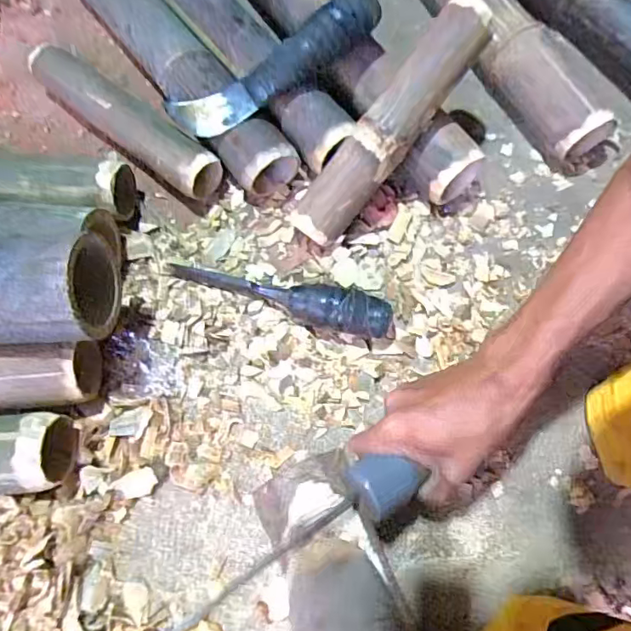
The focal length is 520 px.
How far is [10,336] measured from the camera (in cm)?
35.4

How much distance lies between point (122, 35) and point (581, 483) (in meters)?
0.597

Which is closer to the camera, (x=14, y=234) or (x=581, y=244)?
(x=581, y=244)

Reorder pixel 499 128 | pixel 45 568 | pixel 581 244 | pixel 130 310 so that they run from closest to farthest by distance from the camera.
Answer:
1. pixel 581 244
2. pixel 45 568
3. pixel 130 310
4. pixel 499 128

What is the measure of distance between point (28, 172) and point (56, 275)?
165mm

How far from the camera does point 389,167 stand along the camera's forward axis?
0.440m

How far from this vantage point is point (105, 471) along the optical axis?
41.6 cm

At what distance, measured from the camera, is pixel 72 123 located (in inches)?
20.52

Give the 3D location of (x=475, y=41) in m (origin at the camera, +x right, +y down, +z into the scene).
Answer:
(0.126, -0.216, 0.408)

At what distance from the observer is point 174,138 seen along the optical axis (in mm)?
464

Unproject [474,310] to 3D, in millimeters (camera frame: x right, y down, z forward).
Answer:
(143, -4, 463)

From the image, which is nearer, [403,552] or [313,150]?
[403,552]

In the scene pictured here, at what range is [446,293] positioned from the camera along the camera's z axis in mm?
469

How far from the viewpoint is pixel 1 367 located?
1.250ft

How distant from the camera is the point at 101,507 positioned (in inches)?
15.88

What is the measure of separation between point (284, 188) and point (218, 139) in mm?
75

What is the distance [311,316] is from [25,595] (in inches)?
11.49

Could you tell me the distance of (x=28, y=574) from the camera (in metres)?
0.369

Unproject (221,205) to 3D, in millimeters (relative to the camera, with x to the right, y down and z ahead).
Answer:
(-89, -105, 493)

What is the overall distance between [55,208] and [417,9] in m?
0.432

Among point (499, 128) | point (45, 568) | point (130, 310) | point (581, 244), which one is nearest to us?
point (581, 244)

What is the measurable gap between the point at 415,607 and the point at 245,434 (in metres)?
0.184

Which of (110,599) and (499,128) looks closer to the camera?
(110,599)
